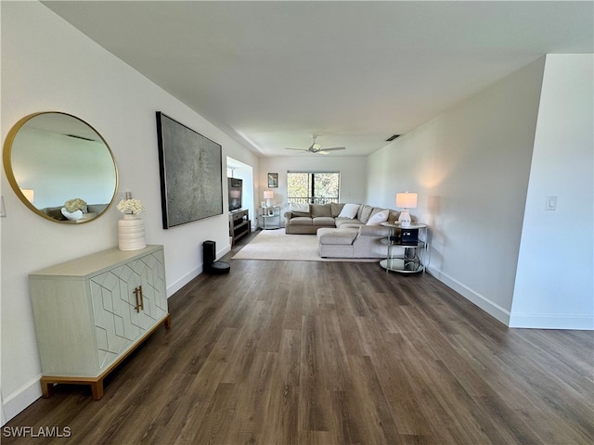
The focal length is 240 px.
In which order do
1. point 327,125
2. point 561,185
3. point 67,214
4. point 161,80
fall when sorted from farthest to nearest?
1. point 327,125
2. point 161,80
3. point 561,185
4. point 67,214

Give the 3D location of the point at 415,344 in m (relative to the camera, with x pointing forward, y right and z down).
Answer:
(1.98, 0.99, 1.02)

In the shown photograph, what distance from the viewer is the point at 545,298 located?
87.0 inches

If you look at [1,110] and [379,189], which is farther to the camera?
[379,189]

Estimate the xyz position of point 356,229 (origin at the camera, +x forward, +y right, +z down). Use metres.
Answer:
(5.18, 1.31, 0.15)

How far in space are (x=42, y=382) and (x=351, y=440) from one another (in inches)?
72.6

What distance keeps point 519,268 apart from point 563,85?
158 cm

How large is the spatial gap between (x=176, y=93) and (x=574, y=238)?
13.9ft

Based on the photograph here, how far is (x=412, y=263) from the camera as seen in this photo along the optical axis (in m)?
3.92

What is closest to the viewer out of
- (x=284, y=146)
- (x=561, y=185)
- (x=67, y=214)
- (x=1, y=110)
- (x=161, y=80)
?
(x=1, y=110)

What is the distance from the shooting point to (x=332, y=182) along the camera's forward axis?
8250 mm

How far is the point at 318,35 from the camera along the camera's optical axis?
65.9 inches

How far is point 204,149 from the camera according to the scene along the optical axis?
11.7 ft

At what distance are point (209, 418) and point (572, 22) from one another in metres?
3.32

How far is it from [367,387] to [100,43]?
3.14 metres

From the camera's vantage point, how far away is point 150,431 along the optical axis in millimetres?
1254

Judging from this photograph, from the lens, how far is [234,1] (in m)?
1.39

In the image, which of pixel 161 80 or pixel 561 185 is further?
pixel 161 80

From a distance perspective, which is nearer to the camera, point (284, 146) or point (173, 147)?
point (173, 147)

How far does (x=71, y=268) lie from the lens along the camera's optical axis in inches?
57.3

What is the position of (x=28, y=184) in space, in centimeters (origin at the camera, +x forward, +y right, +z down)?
(137, -155, -22)

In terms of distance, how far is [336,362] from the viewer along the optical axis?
69.5 inches

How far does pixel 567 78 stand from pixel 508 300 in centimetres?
198
